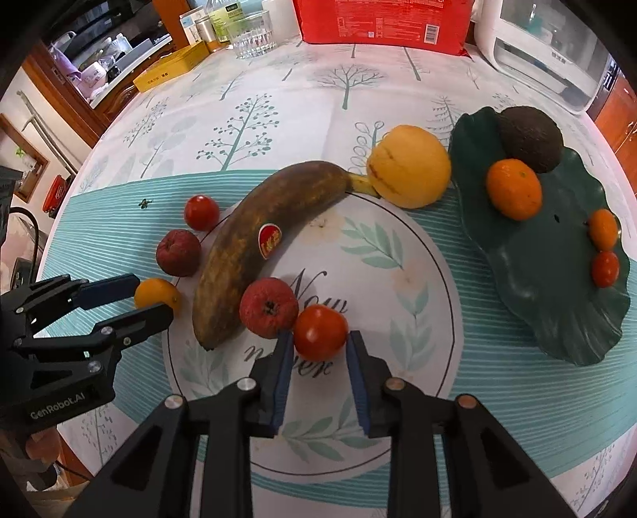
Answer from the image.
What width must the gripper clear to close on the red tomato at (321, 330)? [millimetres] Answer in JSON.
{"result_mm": 27}

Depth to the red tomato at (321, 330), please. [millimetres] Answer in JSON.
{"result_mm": 116}

